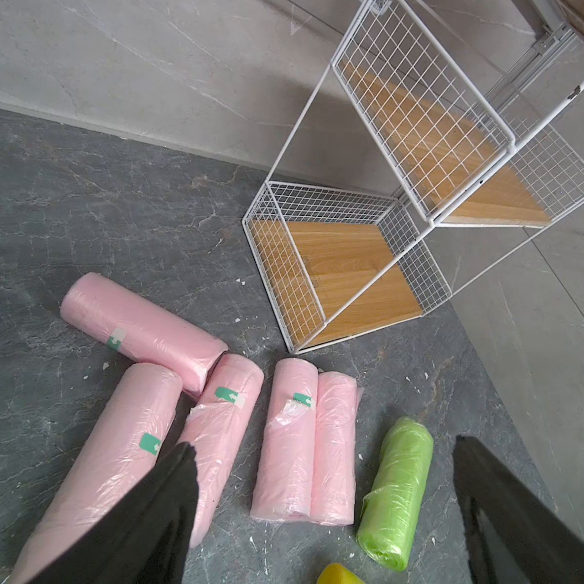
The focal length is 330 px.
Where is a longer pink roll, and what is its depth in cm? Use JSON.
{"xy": [287, 461], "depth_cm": 29.7}
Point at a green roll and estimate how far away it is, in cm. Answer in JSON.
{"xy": [392, 502], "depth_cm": 33.3}
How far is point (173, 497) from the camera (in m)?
0.081
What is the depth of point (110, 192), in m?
0.387
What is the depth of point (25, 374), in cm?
26.1
